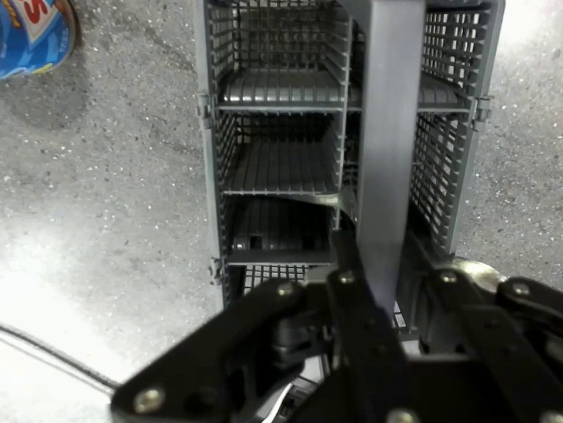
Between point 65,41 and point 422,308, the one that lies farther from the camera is point 65,41.
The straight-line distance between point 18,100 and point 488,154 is 15.7in.
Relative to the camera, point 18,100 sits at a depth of 14.4in.
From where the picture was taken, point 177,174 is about 15.1in away.
